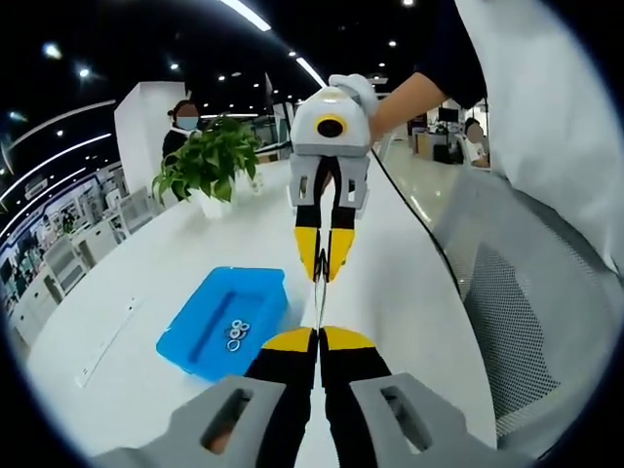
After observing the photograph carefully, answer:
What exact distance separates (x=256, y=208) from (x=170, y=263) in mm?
338

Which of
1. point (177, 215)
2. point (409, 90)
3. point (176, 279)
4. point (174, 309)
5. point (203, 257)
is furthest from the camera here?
point (177, 215)

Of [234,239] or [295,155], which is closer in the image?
[295,155]

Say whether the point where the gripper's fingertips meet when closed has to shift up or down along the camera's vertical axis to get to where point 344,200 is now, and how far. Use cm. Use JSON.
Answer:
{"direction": "up", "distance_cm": 9.1}

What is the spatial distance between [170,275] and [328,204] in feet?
1.521

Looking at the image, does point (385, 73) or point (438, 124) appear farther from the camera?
point (438, 124)

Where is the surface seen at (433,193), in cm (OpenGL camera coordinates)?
(181.6, 64.0, -278.6)

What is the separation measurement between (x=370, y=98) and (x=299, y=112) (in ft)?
0.229

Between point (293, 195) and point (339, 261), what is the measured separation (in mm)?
77

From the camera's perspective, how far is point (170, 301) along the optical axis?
0.297 metres

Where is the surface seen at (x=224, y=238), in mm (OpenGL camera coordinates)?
(-237, -9, -497)

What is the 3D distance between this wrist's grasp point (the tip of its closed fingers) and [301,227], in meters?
0.096

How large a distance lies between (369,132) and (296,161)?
0.260 ft

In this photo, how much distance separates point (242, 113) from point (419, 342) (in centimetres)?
574.5

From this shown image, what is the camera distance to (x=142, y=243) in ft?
1.892

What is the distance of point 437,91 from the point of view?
0.207 meters

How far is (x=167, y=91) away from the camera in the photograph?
2.065 metres

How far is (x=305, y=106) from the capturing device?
150 millimetres

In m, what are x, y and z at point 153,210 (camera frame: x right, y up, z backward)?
(-2.060, 0.313, -1.999)

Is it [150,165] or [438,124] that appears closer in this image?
[150,165]

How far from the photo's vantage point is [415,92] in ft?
0.708

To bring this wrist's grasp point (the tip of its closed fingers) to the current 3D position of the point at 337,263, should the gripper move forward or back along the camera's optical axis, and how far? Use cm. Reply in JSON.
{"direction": "forward", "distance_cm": 5.7}

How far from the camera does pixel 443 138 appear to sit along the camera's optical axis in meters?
4.150

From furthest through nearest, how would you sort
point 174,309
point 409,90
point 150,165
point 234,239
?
point 150,165 > point 234,239 > point 174,309 > point 409,90

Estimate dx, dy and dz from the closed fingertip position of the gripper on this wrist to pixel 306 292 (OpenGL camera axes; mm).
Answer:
(-18, -27, -178)

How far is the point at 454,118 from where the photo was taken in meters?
3.780

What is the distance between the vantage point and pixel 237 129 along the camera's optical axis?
0.561 meters
